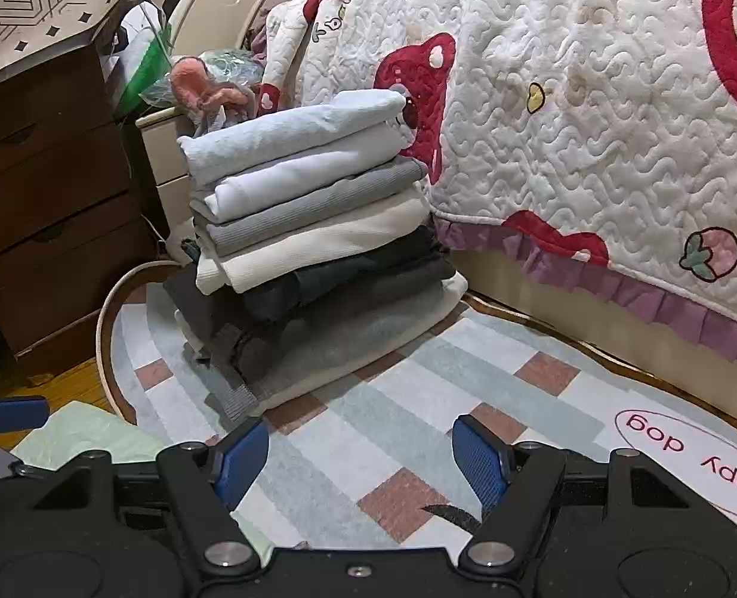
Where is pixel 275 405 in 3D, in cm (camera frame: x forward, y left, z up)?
(55.3, 11.9, -13.6)

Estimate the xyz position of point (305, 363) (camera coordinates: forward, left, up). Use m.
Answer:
(0.511, 0.073, -0.075)

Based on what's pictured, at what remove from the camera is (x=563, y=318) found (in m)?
0.601

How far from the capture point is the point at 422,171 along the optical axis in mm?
530

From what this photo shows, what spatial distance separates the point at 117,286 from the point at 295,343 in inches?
15.96

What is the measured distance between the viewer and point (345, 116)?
46.9 cm

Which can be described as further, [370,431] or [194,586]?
[370,431]

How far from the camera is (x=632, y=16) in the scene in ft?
1.165

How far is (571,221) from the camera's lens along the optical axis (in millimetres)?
506

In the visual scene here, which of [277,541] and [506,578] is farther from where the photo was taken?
[277,541]

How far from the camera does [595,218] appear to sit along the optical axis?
1.611 ft

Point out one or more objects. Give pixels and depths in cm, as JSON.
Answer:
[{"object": "green garment", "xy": [81, 436], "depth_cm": 51.3}]

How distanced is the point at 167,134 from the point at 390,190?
65.6 centimetres

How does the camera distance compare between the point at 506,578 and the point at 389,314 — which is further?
the point at 389,314

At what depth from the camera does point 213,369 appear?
51.4 centimetres

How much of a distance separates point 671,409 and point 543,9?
518 millimetres

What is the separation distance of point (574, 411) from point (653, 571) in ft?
1.610

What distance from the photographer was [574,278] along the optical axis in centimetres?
53.5
